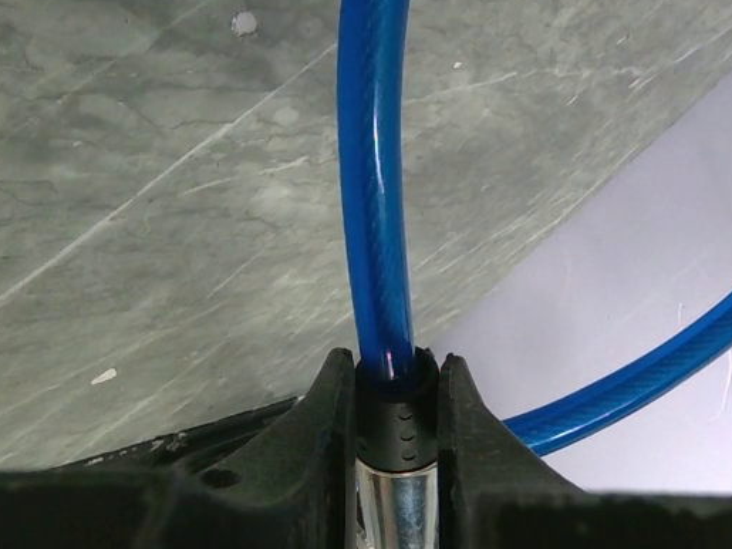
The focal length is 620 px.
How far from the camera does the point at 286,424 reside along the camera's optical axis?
98 mm

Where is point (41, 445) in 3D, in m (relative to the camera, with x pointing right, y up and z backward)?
(-0.134, -0.072, -0.268)

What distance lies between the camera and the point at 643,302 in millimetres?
596

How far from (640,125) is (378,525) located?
0.434m

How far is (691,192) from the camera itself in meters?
0.577

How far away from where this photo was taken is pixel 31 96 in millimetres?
135

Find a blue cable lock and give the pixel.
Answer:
(378, 161)

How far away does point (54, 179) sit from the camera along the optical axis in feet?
0.514

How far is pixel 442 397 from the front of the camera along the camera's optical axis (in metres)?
0.110

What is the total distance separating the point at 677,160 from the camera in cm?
58.3

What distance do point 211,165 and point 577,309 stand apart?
1.705ft

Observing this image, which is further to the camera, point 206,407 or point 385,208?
point 206,407

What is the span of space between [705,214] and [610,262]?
0.335 ft

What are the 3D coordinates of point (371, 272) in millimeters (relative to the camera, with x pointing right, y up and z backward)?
(1, 0, -119)

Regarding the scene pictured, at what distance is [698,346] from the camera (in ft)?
0.460

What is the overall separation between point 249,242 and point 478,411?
0.155 meters

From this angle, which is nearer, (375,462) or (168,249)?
(375,462)

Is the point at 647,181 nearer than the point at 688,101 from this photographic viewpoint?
No
